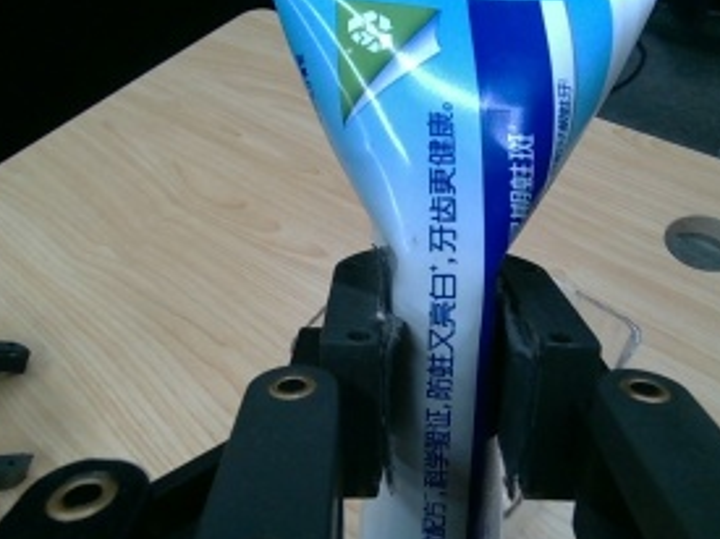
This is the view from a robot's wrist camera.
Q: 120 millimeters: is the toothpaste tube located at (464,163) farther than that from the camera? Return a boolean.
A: false
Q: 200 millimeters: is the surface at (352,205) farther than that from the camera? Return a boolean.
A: true
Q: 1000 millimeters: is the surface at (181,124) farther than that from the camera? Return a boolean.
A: false
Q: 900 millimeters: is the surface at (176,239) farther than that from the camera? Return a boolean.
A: false
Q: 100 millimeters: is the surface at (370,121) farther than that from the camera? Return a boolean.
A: false
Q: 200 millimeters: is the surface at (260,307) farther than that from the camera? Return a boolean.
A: true
